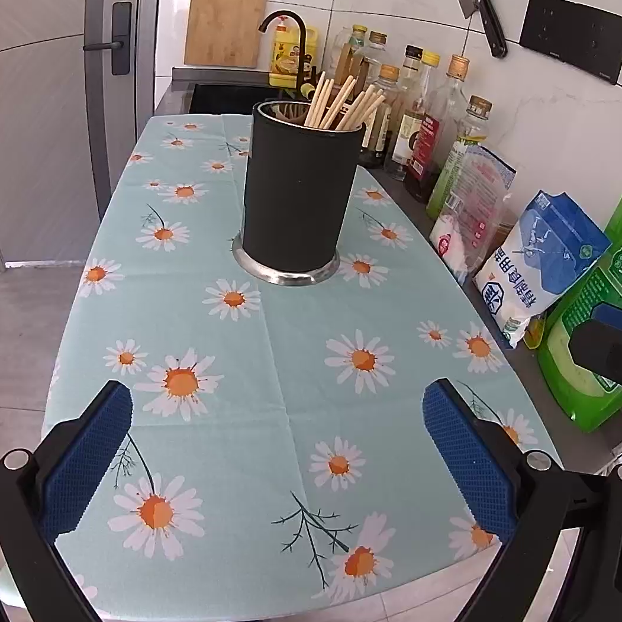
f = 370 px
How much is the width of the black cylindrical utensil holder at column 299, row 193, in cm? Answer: 10.0
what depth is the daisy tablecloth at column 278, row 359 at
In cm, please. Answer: 30.3
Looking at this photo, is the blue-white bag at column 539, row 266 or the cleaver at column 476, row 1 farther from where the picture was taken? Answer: cleaver
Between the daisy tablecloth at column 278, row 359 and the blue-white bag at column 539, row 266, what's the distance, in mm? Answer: 294
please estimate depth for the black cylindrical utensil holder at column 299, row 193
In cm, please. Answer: 31.8
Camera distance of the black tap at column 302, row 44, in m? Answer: 0.979
